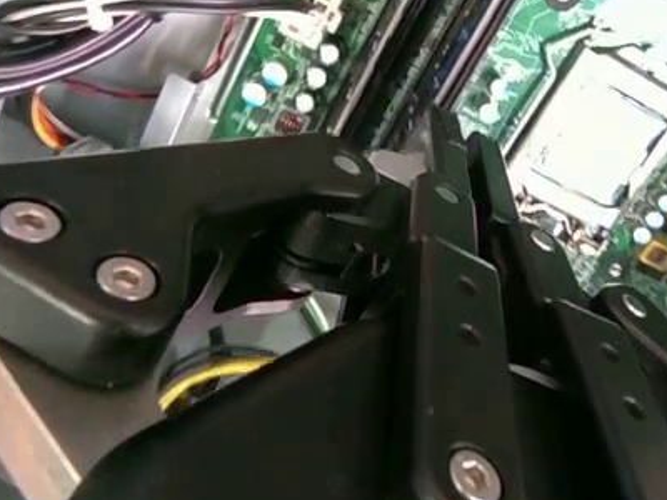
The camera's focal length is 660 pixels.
What's the distance to the silver processor socket seen at (597, 129) from the camera position in m? 0.214 metres
How far into the scene is the spot at pixel (461, 334), counting from the camera in m? 0.085 metres
Find out if the spot at pixel (486, 9) is farther than 0.09 metres from the camera Yep
For this image, determine the depth of the spot at pixel (305, 492). I need it in m. 0.065 metres
Between the spot at pixel (7, 194) and the spot at pixel (552, 39), what's closest to the camera? The spot at pixel (7, 194)
please estimate depth for the spot at pixel (527, 180)
I need it in m. 0.225 metres
how far apart the silver processor socket seen at (597, 129) and the spot at pixel (461, 334)
I need it in m. 0.157 metres
